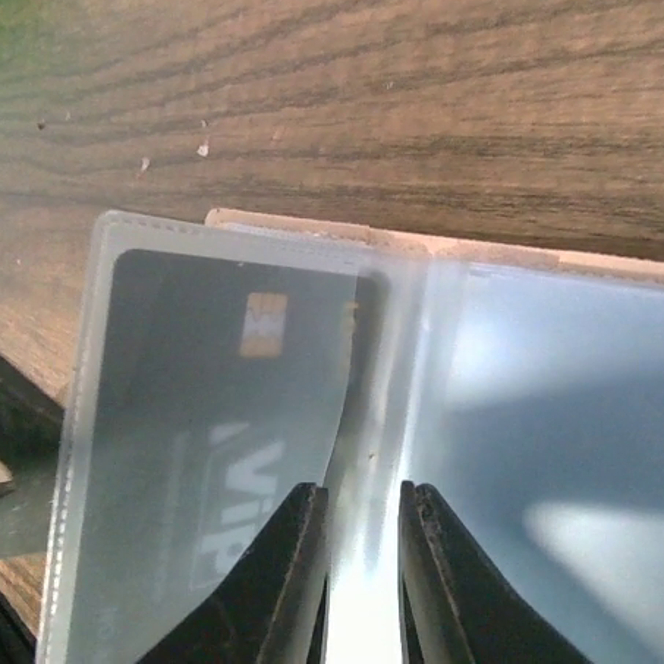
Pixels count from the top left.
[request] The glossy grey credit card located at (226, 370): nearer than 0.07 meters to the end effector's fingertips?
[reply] Yes.
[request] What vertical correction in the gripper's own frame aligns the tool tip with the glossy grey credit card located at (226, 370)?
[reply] 0.023 meters up.
